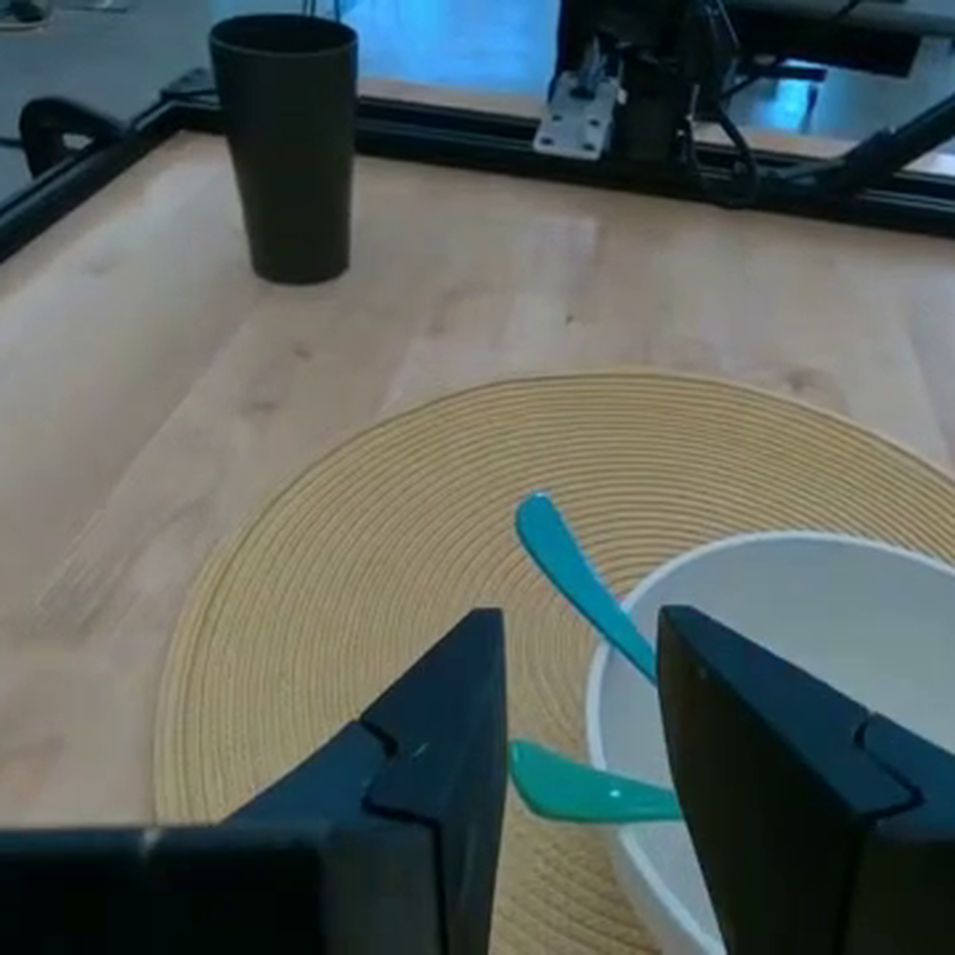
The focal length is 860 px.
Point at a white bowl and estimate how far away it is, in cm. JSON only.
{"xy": [892, 624], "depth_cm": 26.8}
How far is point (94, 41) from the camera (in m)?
3.245
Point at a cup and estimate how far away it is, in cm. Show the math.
Position in the image: (303, 80)
Opposite edges: (232, 148), (354, 148)
Span in the image = 354 - 232 = 122 px
Actual span: about 6.4 cm
Distance from the camera = focal length * actual span / span in the image = 860 * 6.4 / 122 = 45.1 cm
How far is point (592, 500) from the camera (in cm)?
37.9
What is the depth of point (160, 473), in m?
0.378
